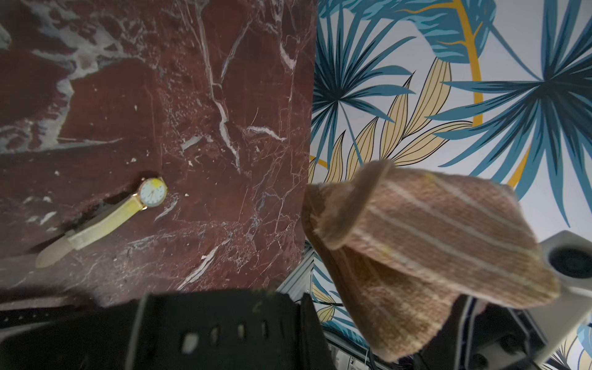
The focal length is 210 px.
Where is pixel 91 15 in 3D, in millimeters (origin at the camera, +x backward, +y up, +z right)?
(-179, 137, -176)

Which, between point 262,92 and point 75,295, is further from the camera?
point 262,92

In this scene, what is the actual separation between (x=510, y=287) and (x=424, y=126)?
0.49m

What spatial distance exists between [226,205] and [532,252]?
0.34 m

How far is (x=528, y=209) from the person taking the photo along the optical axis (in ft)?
1.41

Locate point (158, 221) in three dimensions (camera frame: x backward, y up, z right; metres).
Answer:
(-0.255, -0.042, -0.168)

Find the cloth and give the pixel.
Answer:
(433,250)

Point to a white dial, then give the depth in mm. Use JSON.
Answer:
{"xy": [153, 191], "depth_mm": 234}

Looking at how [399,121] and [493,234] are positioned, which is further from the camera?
[399,121]

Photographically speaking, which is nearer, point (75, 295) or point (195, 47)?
point (75, 295)

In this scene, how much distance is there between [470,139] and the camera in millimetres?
457

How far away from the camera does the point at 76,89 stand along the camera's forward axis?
0.18 meters

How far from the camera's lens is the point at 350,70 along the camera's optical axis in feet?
1.84

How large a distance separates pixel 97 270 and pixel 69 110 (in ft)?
0.47

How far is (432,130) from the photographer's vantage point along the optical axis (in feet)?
1.61

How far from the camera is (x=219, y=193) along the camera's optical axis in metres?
0.33

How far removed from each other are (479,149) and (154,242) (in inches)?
24.59

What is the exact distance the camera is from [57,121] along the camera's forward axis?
0.17 m

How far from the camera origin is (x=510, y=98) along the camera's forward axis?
16.39 inches
